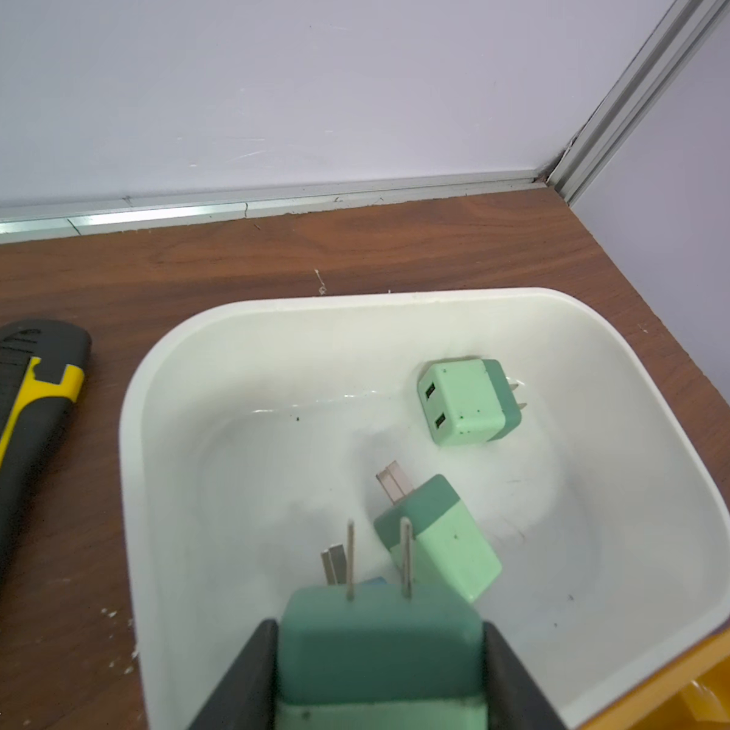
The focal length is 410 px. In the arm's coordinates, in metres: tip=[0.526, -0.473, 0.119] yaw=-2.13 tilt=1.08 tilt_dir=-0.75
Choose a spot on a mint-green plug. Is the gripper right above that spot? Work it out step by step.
Mint-green plug: at (379, 660)
Spot straight below the gripper: (373, 630)
Error right in the picture ≈ -0.007 m
Error up in the picture ≈ -0.006 m
Picture right, in the arm's axes = (cos(yaw), sin(yaw)) = (cos(-2.13), sin(-2.13)) = (-0.531, -0.848)
Picture up, in the arm's axes = (-sin(yaw), cos(yaw)) = (0.848, -0.531)
Move = error right × picture right + error up × picture up = -0.007 × (-0.531, -0.848) + (-0.006) × (0.848, -0.531) = (-0.001, 0.009) m
Target = tip + move = (0.526, -0.473) + (-0.001, 0.009) = (0.525, -0.464) m
Length of the move = √((-0.001)² + 0.009²) = 0.009 m
Lined up (within 0.02 m)? 0.009 < 0.02, so yes
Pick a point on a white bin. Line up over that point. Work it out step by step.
White bin: at (166, 392)
Spot straight below the gripper: (373, 630)
Error right in the picture ≈ -0.064 m
Error up in the picture ≈ 0.070 m
Picture right, in the arm's axes = (cos(yaw), sin(yaw)) = (cos(-2.13), sin(-2.13)) = (-0.531, -0.848)
Picture up, in the arm's axes = (-sin(yaw), cos(yaw)) = (0.848, -0.531)
Move = error right × picture right + error up × picture up = -0.064 × (-0.531, -0.848) + 0.070 × (0.848, -0.531) = (0.093, 0.017) m
Target = tip + move = (0.526, -0.473) + (0.093, 0.017) = (0.619, -0.456) m
Length of the move = √(0.093² + 0.017²) = 0.095 m
Lined up before moving (within 0.02 m)? 0.095 ≥ 0.02, so no
